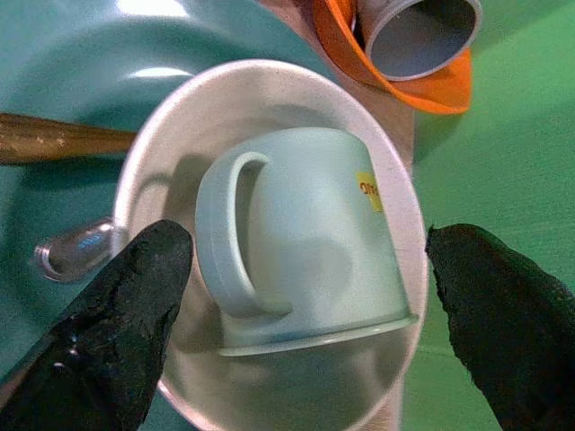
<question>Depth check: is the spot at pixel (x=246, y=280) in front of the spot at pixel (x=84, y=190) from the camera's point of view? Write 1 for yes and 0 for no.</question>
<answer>1</answer>
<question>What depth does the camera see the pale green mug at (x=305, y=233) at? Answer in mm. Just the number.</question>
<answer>115</answer>
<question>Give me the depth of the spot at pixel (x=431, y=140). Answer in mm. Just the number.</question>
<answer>292</answer>
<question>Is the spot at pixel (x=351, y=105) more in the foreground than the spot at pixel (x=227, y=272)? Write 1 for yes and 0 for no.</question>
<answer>0</answer>
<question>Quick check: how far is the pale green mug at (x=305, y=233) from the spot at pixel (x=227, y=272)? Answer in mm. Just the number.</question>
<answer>28</answer>
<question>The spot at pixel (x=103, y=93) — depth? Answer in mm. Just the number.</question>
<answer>156</answer>
